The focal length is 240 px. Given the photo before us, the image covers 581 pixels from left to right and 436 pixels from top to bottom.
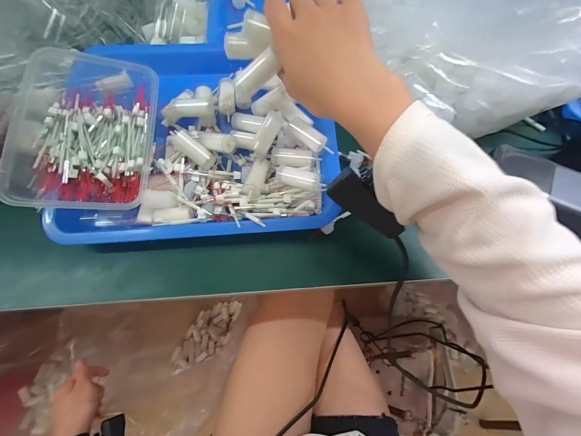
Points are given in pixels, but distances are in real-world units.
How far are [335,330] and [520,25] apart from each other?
0.45m

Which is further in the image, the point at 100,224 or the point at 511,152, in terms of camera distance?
the point at 100,224

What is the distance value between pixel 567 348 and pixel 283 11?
11.54 inches

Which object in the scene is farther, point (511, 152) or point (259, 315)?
point (259, 315)

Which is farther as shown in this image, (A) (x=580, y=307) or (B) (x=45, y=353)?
(B) (x=45, y=353)

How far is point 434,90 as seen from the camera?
284mm

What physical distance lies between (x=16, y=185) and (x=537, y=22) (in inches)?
20.69

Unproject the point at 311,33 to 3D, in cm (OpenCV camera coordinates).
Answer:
(1.6, -14.1, 18.7)

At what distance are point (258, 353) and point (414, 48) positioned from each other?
459 millimetres

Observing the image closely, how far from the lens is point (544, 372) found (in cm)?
13.3

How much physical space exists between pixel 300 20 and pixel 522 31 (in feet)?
0.78

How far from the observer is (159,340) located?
0.86 m

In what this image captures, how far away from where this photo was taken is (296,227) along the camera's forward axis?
27.0 cm

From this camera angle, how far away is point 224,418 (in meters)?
0.36

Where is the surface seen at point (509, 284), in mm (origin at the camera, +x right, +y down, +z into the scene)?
(130, 40, 145)

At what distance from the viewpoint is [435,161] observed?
0.490 ft

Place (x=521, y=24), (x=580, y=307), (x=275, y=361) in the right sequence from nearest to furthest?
(x=580, y=307)
(x=521, y=24)
(x=275, y=361)

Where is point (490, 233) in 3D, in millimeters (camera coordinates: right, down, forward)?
(121, 9, 148)

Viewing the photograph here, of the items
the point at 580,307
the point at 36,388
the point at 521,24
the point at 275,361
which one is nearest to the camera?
the point at 580,307

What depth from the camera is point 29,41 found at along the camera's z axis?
373 millimetres

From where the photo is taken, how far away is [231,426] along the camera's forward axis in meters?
0.35

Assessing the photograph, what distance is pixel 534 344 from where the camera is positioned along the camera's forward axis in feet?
0.46

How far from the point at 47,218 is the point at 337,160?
1.079 feet
